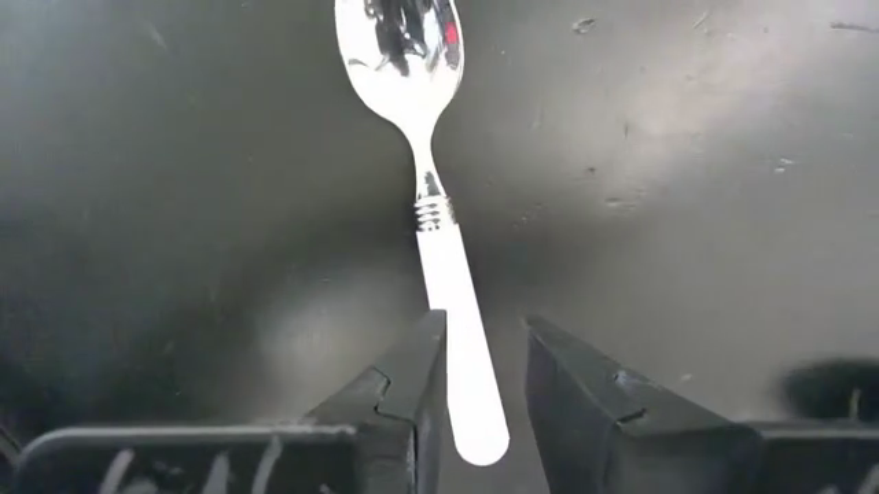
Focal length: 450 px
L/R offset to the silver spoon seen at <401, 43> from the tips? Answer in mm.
22mm to the left to line up with the silver spoon seen at <401, 43>.

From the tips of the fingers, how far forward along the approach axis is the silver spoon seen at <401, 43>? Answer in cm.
4.0cm more.

